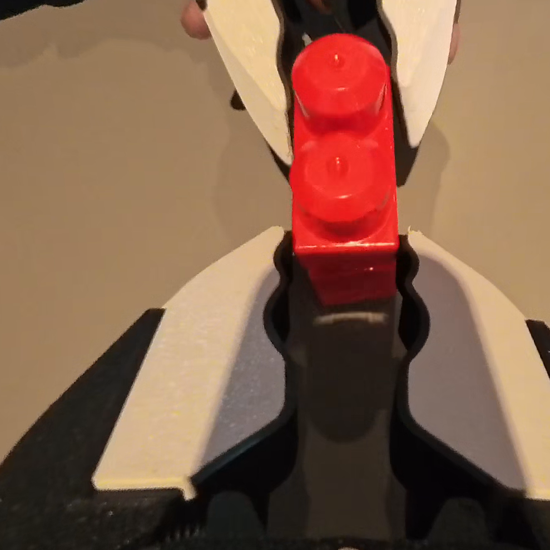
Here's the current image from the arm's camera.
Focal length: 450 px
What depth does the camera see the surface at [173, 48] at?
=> 25 cm
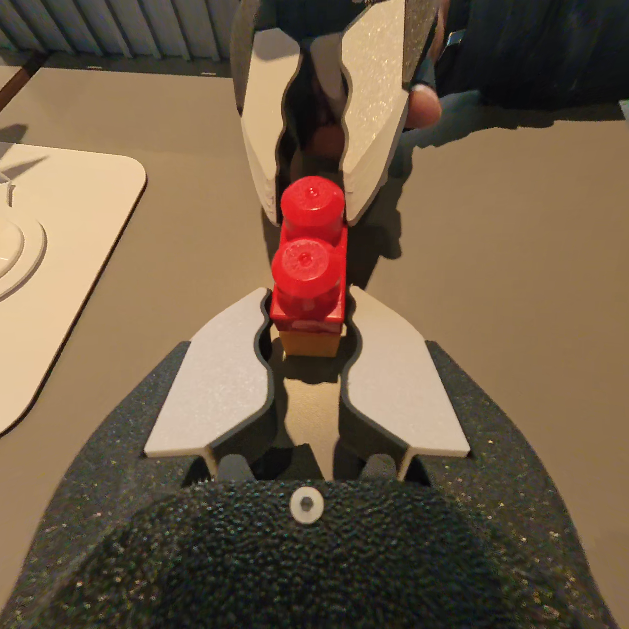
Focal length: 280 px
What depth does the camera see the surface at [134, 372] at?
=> 17 cm
